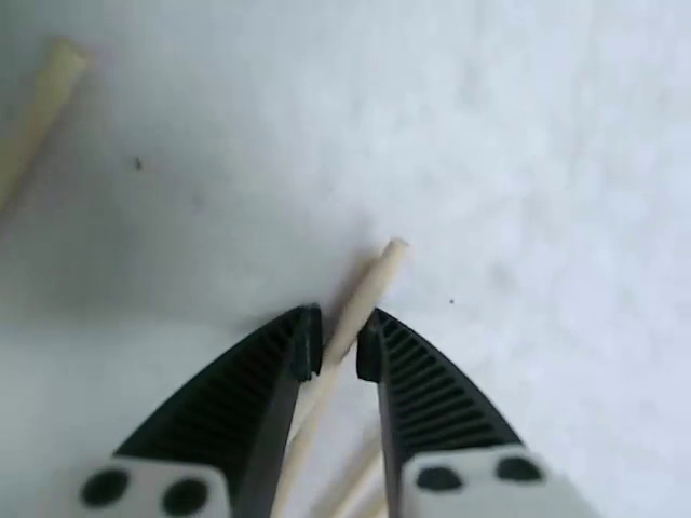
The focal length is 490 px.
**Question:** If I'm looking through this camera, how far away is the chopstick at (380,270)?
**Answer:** 12.3 cm.

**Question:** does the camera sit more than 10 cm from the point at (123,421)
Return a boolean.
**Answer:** True

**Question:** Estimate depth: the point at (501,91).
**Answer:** 10.8 cm.

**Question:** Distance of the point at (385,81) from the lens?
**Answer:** 10.4 cm.

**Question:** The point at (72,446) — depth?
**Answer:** 14.6 cm.

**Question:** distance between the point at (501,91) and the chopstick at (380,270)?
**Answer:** 5.0 cm.

